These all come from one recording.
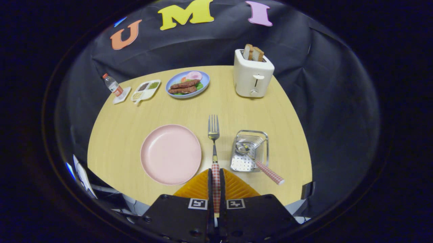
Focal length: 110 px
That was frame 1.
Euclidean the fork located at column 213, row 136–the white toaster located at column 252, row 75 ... 267 mm
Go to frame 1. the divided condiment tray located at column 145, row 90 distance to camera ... 431 mm
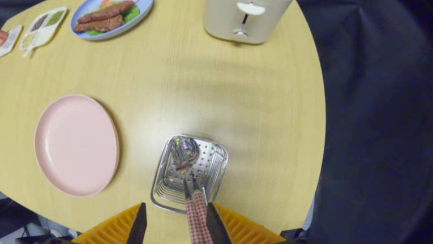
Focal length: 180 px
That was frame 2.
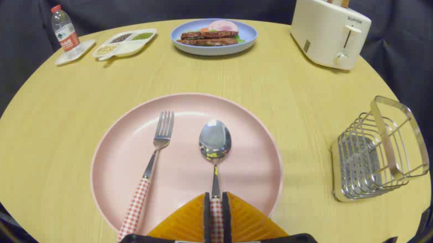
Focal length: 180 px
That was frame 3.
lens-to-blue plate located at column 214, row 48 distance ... 301 mm
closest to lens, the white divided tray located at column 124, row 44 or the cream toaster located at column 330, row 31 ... The cream toaster
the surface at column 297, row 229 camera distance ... 134 mm
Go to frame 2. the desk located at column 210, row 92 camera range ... 311 mm
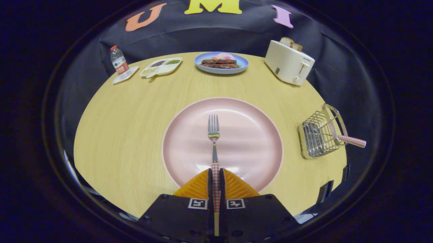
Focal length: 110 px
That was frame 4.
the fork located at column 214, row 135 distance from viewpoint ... 189 mm
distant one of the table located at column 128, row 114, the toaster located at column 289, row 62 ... The toaster
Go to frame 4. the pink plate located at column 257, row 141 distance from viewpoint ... 187 mm
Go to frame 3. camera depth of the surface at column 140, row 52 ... 361 mm
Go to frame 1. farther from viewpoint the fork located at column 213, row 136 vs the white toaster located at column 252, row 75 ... The white toaster
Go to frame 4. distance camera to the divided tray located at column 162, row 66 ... 315 mm
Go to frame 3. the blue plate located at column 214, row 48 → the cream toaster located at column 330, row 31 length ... 234 mm
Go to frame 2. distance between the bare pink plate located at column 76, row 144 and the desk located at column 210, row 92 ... 272 mm
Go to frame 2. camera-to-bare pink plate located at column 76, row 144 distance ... 262 mm
